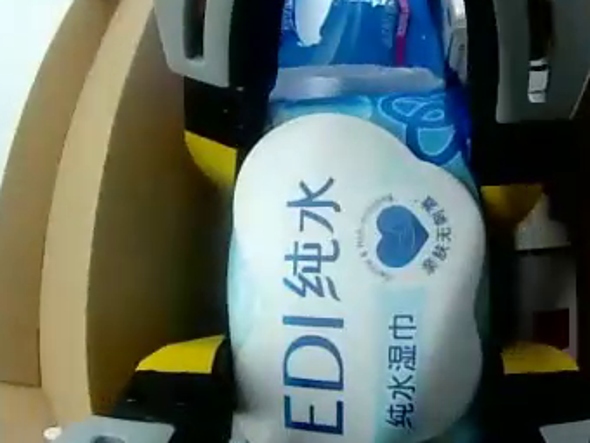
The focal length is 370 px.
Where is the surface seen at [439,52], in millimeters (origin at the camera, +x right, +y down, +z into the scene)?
(55, -65, 124)

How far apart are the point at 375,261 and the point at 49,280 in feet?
0.563

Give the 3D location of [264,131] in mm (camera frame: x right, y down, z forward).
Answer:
(-10, -29, 118)

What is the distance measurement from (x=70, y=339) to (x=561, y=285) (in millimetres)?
172

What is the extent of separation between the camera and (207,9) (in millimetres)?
79

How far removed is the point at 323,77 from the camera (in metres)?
0.127

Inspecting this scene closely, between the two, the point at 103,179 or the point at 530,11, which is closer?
the point at 530,11

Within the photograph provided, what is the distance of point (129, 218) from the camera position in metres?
0.107

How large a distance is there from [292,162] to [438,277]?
0.162ft

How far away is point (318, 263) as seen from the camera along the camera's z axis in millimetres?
96

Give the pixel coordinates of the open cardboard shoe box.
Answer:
(73, 183)

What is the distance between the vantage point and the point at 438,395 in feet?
0.284

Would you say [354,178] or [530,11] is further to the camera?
[354,178]

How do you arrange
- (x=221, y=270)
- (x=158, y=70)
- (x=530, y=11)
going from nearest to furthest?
(x=530, y=11) → (x=158, y=70) → (x=221, y=270)

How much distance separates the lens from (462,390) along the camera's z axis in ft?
0.279

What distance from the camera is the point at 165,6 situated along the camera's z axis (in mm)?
81

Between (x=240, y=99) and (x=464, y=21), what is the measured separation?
0.083 metres

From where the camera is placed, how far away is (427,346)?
0.087 meters
